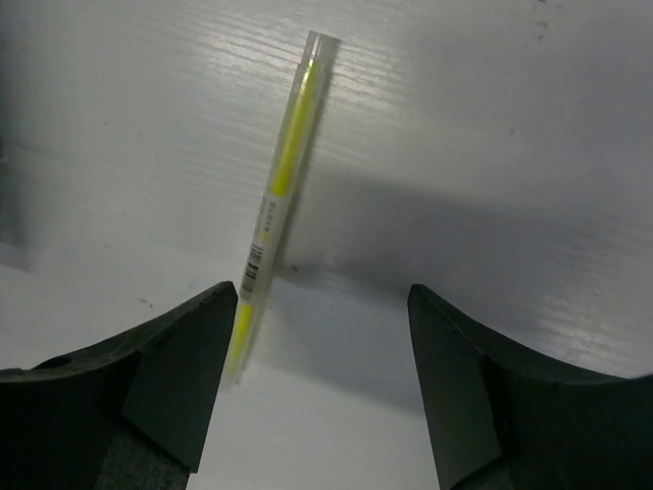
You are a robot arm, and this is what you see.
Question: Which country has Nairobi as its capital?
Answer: Kenya

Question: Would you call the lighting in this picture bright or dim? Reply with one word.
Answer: Dim

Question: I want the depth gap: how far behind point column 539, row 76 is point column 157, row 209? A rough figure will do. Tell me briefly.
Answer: Something like 46 millimeters.

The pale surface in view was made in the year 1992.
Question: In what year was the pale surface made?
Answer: 1992

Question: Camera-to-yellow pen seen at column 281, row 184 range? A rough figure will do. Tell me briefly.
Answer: Around 143 millimeters.

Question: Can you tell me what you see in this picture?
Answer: A thin yellow stick-like item in clear packaging with a barcode label lies on a pale surface, with two dark gripper fingers at the bottom of the view.

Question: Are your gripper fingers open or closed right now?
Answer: Open, with a gap between them

